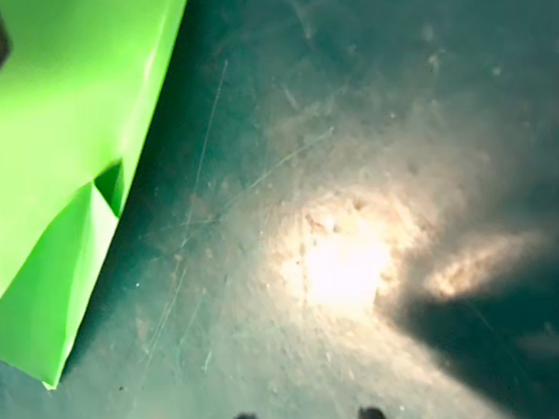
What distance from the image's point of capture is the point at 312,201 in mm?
119

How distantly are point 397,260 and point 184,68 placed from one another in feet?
0.236

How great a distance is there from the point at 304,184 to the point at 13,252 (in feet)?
0.413

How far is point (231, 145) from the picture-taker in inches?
5.09

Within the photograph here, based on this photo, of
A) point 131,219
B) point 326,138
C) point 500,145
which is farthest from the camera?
point 131,219

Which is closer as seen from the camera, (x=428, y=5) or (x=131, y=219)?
(x=428, y=5)

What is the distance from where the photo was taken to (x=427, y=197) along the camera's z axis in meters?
0.101

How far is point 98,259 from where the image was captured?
171 millimetres

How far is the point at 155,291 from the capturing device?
165 millimetres

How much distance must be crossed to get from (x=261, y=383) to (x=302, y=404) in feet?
0.045

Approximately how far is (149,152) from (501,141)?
0.326ft

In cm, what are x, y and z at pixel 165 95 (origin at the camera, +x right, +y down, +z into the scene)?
(-3.2, -3.1, 14.0)

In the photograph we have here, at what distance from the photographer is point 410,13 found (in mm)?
93

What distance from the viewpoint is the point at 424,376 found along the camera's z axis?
11.3cm

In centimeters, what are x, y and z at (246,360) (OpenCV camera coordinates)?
(-0.9, 3.9, 14.7)

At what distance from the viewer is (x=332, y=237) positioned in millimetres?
118

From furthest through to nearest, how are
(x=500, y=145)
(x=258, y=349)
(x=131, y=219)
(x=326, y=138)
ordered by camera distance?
(x=131, y=219) → (x=258, y=349) → (x=326, y=138) → (x=500, y=145)

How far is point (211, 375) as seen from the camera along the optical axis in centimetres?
15.8

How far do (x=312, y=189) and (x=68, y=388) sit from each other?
157mm

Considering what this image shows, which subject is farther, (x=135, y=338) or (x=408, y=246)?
(x=135, y=338)

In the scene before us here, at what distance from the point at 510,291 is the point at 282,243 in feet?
0.176

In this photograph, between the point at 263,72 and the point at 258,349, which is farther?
the point at 258,349

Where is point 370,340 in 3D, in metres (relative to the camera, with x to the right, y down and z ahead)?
(0.021, 0.028, 0.119)
